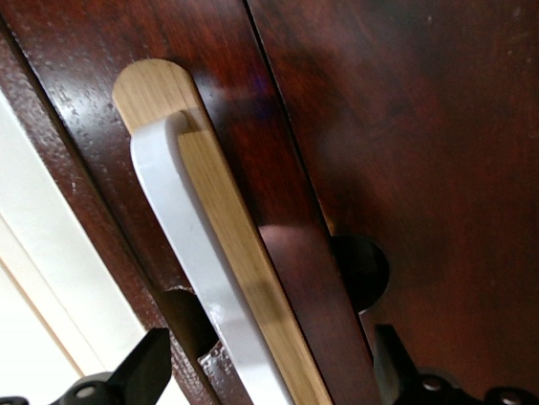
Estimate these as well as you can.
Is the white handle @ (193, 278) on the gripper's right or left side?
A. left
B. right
A. left
